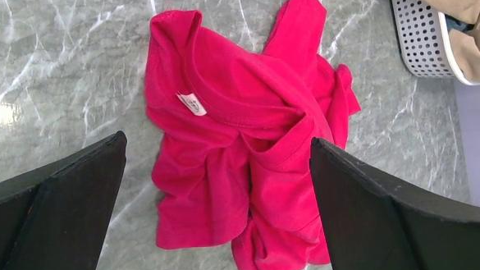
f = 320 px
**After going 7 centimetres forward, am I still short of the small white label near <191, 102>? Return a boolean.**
true

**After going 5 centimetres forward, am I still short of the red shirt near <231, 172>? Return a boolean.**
true

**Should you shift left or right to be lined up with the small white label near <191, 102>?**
left

